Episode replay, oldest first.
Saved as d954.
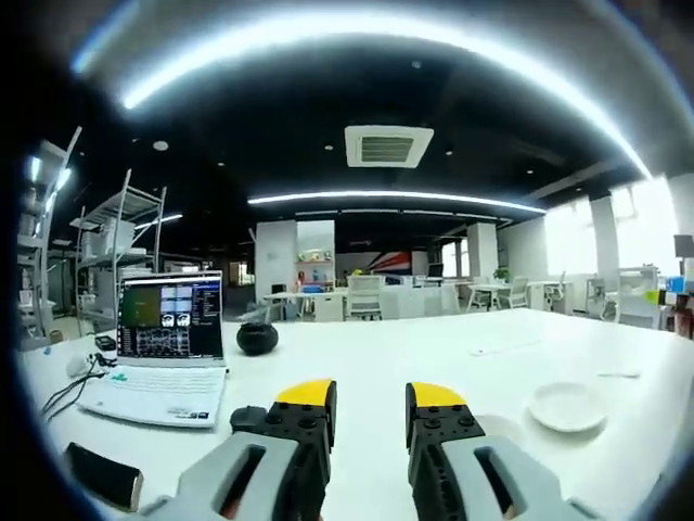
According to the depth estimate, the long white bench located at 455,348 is 2.0 feet from the camera.
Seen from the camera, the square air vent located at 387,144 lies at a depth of 7.4 feet.
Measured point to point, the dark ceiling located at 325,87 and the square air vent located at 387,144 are 3.3 feet apart.
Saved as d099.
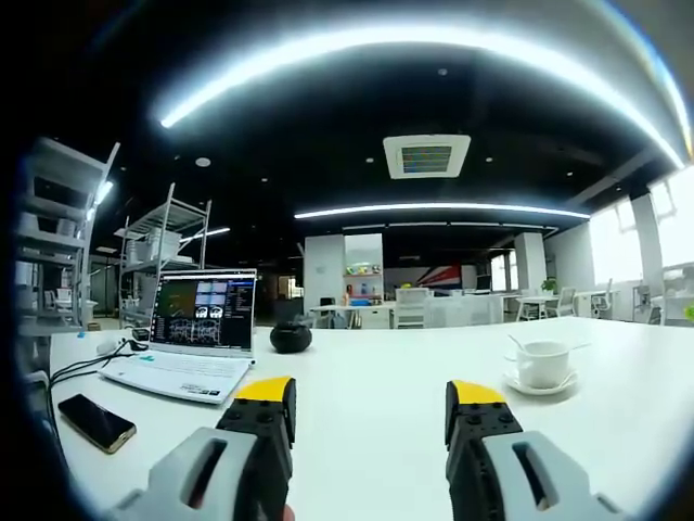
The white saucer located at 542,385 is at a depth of 0.8 feet.
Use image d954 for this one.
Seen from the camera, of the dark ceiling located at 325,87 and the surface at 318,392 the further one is the dark ceiling located at 325,87.
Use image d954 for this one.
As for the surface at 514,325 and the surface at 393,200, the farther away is the surface at 393,200.
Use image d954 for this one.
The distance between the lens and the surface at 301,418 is 0.2 feet.
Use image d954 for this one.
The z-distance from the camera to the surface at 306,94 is 5.0 feet.
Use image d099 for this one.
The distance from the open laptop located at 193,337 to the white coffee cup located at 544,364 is 2.4 feet.
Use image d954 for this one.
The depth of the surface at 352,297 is 10.2 feet.
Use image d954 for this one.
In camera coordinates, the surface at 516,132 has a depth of 6.0 feet.
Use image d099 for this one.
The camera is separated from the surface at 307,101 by 5.1 feet.
